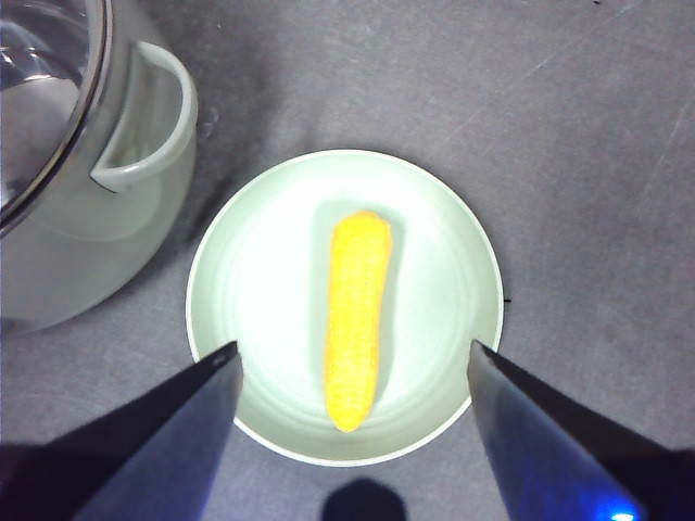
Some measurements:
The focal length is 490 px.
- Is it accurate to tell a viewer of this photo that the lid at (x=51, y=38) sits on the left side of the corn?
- Yes.
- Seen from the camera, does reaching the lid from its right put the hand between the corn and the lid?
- Yes.
